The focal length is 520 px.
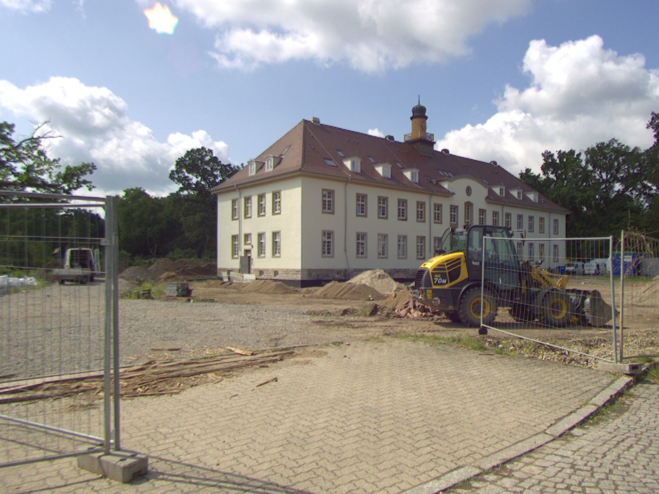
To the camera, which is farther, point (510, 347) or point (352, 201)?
point (352, 201)

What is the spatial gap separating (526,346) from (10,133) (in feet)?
223

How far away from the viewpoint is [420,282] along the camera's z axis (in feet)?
43.6

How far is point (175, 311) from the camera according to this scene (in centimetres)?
1588

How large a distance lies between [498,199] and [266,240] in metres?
31.8

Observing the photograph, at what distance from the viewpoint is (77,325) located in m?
12.3

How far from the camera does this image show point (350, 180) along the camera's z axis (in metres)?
49.4

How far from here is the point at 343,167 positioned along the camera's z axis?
169 ft

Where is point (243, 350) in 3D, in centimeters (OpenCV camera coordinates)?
(-142, 166, 867)

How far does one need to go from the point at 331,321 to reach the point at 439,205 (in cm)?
4774

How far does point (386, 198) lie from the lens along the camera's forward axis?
175 ft

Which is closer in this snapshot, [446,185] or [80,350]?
[80,350]

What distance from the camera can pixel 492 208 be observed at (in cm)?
6515

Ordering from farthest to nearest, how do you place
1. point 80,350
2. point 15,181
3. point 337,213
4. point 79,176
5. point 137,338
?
1. point 79,176
2. point 15,181
3. point 337,213
4. point 137,338
5. point 80,350

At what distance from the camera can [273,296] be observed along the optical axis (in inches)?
1300

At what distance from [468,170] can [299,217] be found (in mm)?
33210

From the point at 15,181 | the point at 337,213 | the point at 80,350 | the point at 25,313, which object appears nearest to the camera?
the point at 80,350

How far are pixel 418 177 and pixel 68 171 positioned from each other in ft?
121

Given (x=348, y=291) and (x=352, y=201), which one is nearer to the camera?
(x=348, y=291)

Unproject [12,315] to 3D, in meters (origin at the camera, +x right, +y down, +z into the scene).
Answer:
(-8.72, 1.83, 14.65)

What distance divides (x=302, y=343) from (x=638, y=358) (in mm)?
5509

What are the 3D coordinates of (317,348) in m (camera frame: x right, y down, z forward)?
(-0.21, 1.72, 9.06)

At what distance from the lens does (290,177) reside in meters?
47.7
